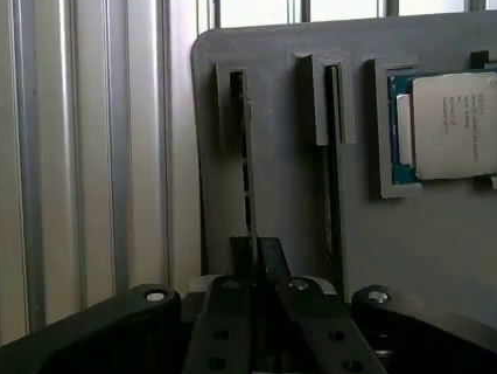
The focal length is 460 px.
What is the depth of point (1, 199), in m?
0.202
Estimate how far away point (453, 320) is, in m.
0.092
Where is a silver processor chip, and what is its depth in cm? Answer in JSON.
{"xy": [459, 119], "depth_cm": 18.6}
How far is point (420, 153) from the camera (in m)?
0.187
